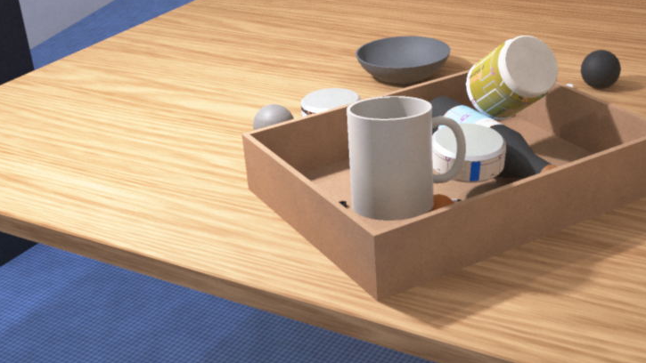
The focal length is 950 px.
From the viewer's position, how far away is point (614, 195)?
3.461 ft

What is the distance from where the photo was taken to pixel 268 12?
1845 millimetres

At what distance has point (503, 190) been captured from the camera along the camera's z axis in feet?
3.170

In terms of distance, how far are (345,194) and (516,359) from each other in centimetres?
36.1

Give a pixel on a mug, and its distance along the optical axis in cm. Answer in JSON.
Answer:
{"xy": [396, 157], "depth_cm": 95.7}

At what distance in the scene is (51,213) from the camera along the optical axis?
45.45 inches

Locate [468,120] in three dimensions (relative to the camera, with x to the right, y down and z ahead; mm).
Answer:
(178, -75, 1164)

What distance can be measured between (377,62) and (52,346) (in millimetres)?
1277

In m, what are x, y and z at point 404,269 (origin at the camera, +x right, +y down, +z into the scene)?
(0.080, 0.087, 0.938)

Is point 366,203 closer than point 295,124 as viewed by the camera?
Yes

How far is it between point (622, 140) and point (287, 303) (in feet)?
1.524

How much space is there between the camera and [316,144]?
1.192 m

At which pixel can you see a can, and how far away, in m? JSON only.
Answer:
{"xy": [478, 152], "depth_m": 1.050}

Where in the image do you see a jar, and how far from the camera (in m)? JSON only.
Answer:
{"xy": [512, 77], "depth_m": 1.103}

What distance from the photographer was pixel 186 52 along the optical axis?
5.441 ft

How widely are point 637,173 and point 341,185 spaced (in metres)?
0.345

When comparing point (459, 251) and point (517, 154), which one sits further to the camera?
point (517, 154)

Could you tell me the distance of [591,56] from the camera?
135.8 cm

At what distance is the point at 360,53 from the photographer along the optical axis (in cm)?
148.8
